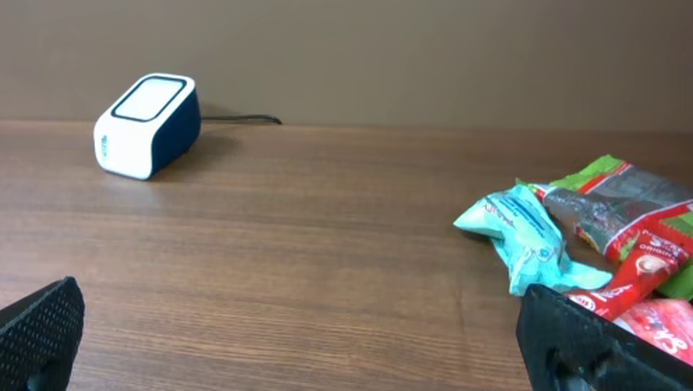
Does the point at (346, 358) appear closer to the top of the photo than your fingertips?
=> No.
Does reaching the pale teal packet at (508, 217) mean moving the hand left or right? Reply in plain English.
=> Going by the photo, right.
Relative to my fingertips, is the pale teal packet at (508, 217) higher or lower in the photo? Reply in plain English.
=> The pale teal packet at (508, 217) is higher in the photo.
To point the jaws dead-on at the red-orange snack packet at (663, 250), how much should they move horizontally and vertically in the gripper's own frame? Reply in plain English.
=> Shift 257mm right and 135mm down.
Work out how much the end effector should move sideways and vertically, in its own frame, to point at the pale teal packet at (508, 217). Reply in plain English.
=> Move the gripper 164mm right and 137mm down.
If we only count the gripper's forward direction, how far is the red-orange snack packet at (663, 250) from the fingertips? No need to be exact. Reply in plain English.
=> 188mm forward.
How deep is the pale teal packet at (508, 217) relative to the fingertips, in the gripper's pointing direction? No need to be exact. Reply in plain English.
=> Approximately 232mm.
